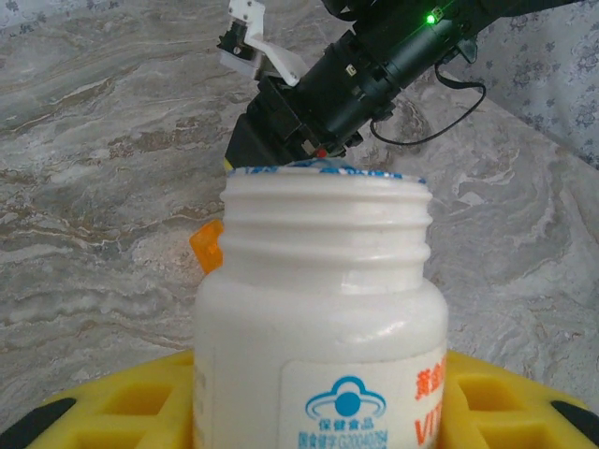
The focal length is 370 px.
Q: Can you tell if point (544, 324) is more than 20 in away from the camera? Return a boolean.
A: False
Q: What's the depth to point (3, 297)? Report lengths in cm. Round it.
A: 26 cm.
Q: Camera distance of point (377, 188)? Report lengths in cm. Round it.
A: 5 cm.
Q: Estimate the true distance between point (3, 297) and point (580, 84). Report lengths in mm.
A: 749 mm.
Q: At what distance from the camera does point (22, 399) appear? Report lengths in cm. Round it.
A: 23 cm.
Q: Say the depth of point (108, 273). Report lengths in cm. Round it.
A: 29 cm.
